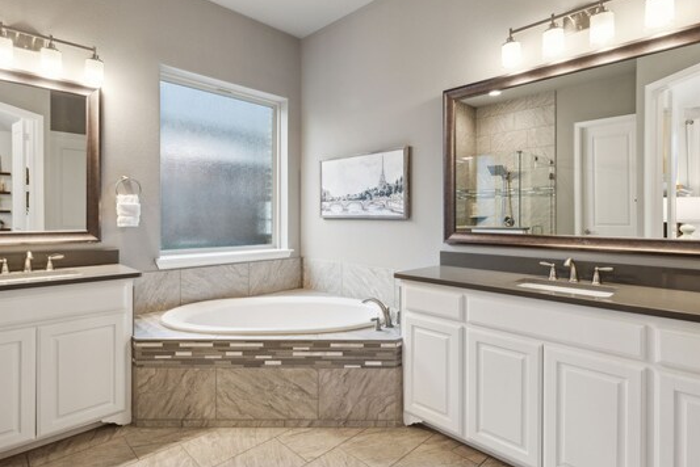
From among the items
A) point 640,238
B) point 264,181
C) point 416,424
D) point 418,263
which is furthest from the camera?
point 264,181

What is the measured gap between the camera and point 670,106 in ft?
5.85

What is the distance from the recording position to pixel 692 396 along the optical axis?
1369mm

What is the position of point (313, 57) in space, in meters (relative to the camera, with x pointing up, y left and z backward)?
(1.50, 0.31, -3.46)

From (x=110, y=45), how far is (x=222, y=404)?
2267 millimetres

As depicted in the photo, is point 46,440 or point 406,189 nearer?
point 46,440

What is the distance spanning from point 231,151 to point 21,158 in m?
1.41

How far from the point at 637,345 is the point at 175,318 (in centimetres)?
233

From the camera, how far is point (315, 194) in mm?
3494

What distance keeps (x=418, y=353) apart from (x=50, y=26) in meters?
2.74

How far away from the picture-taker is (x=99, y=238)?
2510 millimetres

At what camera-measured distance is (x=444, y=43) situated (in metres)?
2.58

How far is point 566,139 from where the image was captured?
210 cm

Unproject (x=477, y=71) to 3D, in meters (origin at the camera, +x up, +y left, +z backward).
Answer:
(0.96, -0.75, -2.43)

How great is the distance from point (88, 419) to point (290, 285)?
1720mm

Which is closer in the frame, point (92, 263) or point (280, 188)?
point (92, 263)

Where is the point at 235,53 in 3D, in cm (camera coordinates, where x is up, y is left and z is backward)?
(140, 88, -315)

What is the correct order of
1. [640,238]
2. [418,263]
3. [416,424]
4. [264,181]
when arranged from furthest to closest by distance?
1. [264,181]
2. [418,263]
3. [416,424]
4. [640,238]

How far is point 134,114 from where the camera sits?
266 cm

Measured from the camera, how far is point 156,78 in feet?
9.00

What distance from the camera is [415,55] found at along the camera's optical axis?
273 centimetres

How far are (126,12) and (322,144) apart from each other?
5.26ft

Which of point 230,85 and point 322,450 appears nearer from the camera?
point 322,450
